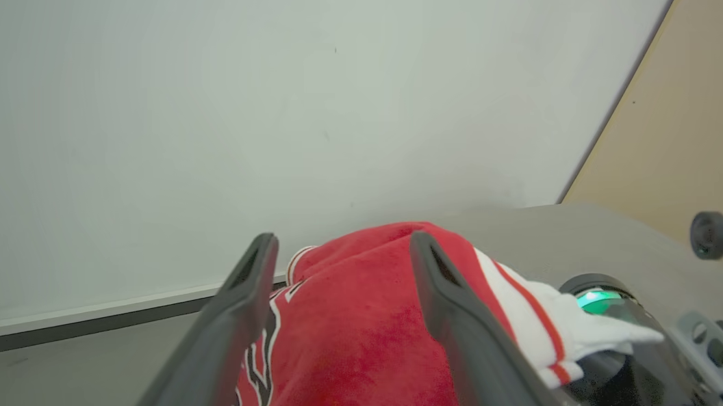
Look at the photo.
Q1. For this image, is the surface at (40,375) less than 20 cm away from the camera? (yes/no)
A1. No.

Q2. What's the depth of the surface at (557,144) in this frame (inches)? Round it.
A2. 53 in.

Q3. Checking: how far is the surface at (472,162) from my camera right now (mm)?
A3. 1050 mm.

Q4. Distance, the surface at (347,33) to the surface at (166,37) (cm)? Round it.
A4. 30 cm.

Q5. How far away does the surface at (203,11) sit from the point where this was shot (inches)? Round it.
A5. 18 in.

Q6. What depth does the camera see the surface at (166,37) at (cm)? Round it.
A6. 43 cm.

